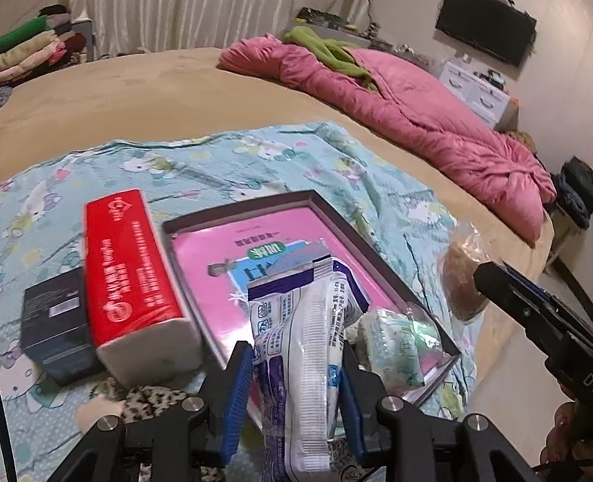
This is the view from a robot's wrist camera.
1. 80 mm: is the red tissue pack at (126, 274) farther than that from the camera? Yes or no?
yes
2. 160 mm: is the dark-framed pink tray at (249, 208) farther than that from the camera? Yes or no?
yes
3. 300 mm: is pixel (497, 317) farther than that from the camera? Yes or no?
yes
